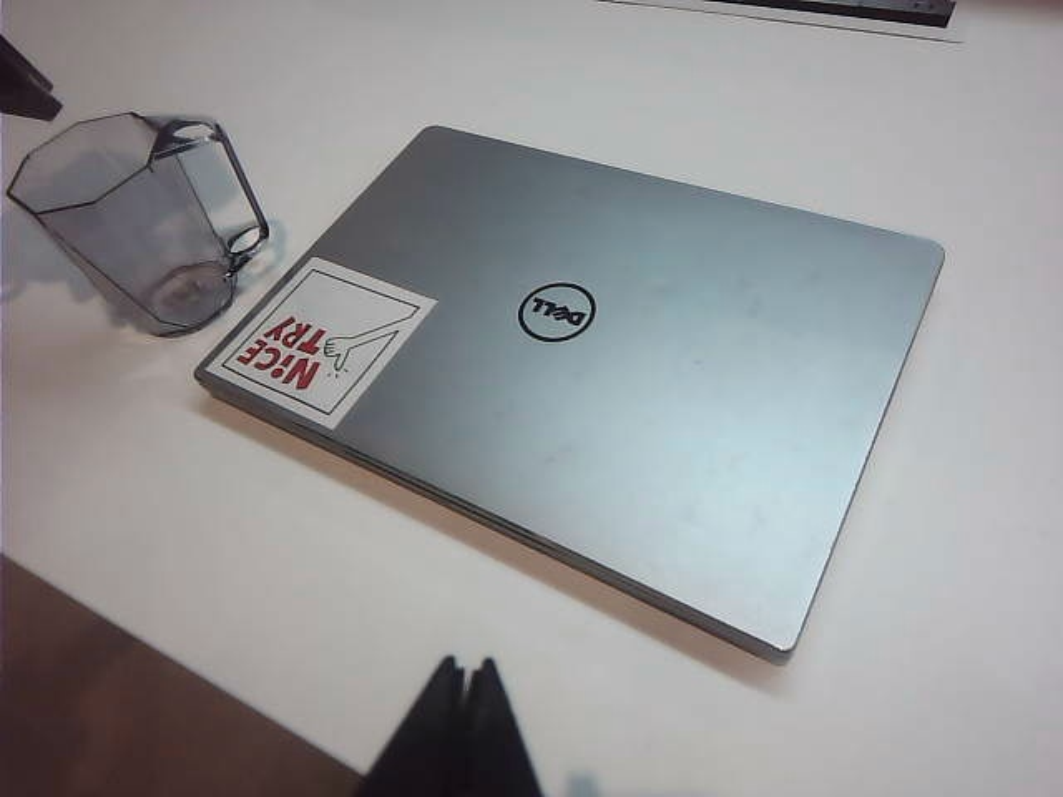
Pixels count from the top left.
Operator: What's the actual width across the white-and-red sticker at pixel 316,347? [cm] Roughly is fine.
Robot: Approx. 9 centimetres
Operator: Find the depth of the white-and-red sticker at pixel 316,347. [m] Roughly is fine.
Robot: Approx. 0.40 metres
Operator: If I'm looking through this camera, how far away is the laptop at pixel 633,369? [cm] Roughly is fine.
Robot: Approx. 36 centimetres
